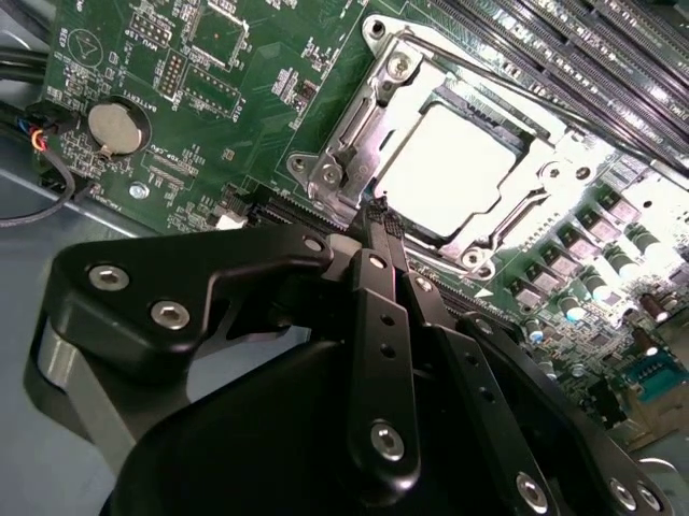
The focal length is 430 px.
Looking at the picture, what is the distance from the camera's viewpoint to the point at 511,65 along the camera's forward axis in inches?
5.59

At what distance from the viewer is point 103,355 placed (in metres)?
0.068

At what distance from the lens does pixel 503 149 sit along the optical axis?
6.01 inches

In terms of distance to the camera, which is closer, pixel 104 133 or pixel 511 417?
pixel 511 417

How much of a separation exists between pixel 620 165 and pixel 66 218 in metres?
0.220

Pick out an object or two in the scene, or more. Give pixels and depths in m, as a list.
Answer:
- coin battery (114,126): 0.158 m
- cpu cover (361,120): 0.151 m

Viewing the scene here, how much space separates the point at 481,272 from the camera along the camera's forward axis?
0.192m

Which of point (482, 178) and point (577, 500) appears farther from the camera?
point (482, 178)

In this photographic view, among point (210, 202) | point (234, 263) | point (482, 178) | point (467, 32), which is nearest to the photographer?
point (234, 263)

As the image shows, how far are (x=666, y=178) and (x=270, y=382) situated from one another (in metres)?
0.170

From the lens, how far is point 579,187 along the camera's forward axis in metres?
0.166

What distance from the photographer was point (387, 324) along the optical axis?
9.5cm

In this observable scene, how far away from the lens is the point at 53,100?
161 mm

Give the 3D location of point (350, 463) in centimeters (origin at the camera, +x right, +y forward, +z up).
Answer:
(0.1, 5.9, -2.9)

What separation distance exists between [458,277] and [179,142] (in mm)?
131

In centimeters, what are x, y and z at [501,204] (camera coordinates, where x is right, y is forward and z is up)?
(6.1, 16.5, 2.0)

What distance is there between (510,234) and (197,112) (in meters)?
0.132

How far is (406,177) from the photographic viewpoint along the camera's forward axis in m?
0.160
